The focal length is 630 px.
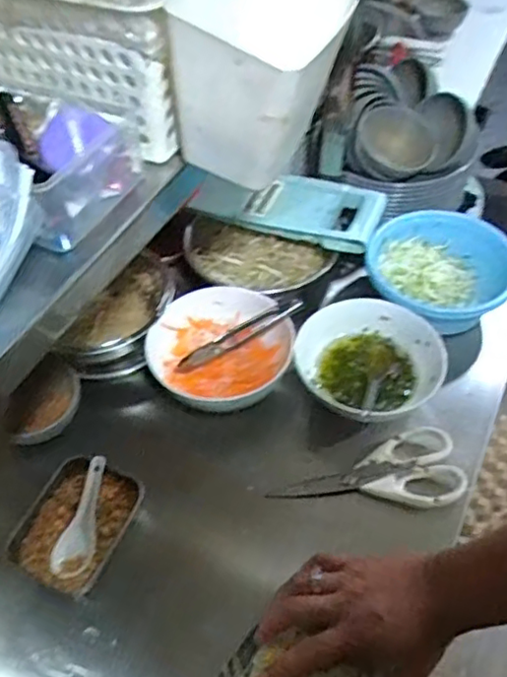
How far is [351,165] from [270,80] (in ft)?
1.90

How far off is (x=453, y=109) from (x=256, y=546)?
0.77 m

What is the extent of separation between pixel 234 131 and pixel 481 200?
1072mm

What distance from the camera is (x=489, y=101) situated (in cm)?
252.0

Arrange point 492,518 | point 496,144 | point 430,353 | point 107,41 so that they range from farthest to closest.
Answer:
point 496,144 → point 492,518 → point 430,353 → point 107,41

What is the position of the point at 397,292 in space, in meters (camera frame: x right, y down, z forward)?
(0.191, -0.061, 0.837)

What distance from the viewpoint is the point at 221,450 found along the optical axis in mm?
944

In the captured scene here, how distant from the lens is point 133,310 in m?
0.85

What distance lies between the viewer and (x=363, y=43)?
4.039 ft

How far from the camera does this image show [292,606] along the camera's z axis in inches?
22.06

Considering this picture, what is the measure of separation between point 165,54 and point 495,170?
7.723ft

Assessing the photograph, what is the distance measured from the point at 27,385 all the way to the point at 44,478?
177mm

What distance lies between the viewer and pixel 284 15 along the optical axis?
0.47 metres

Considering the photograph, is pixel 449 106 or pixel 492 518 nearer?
pixel 449 106

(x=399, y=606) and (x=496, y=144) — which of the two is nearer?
(x=399, y=606)

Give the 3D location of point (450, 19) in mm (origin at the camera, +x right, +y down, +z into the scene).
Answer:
(406, -657, 1300)

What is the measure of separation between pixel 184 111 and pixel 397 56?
0.95m

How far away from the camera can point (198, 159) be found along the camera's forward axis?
46.7 centimetres

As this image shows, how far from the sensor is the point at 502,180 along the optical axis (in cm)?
247.6

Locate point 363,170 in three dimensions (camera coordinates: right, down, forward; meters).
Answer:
(0.160, -0.242, 0.911)

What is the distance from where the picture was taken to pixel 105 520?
0.67 m

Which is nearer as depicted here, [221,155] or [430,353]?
[221,155]

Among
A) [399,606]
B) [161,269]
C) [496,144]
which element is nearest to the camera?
[399,606]
